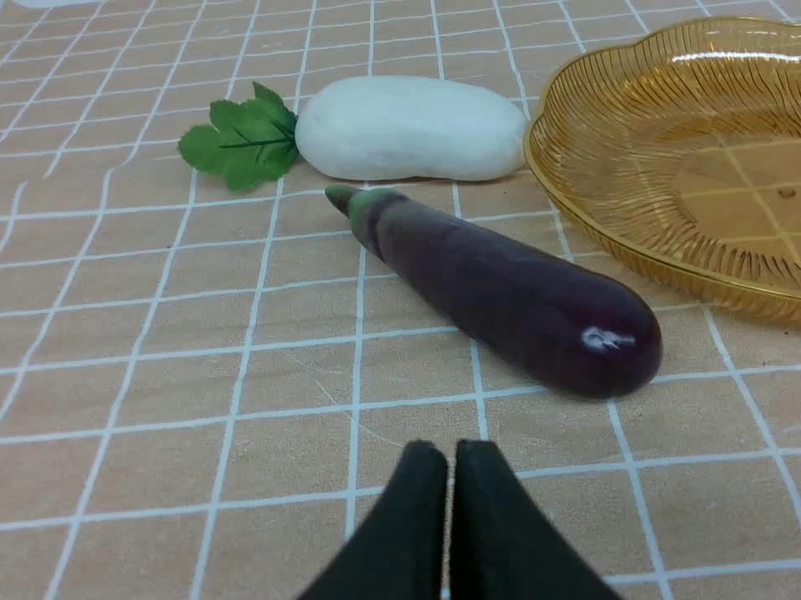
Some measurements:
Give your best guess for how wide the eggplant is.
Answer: 1.6 inches
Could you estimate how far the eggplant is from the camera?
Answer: 9.6 inches
